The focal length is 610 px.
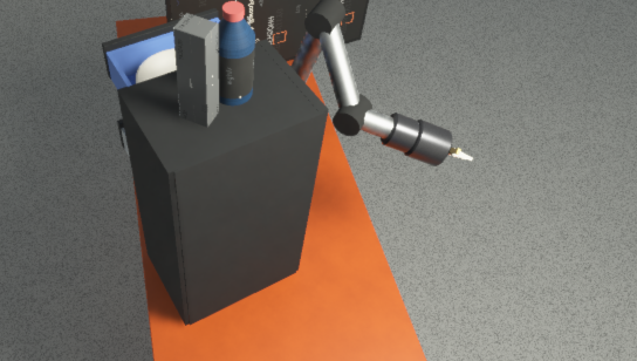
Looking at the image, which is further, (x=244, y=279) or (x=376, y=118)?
(x=244, y=279)

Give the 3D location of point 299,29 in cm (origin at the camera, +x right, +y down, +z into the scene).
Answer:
(-5.0, -38.2, 155.5)

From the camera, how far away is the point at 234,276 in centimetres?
119.1

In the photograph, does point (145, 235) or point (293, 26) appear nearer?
point (145, 235)

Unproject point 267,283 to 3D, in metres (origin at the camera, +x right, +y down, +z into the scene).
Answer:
(-0.109, 0.218, 1.302)

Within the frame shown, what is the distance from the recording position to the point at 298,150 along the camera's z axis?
3.264 feet

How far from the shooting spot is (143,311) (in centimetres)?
209.3

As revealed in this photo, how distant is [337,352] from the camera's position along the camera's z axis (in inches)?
49.09

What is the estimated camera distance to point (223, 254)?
43.44 inches

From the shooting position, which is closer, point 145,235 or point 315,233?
point 145,235

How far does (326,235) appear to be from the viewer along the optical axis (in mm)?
1420

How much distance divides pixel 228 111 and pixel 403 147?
1.096 ft

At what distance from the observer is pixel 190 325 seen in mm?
1238

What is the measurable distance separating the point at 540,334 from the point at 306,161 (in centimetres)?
155.4

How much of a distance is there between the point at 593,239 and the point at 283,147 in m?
1.951

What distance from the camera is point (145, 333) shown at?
2.044 m

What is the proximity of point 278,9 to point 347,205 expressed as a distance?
0.498 meters
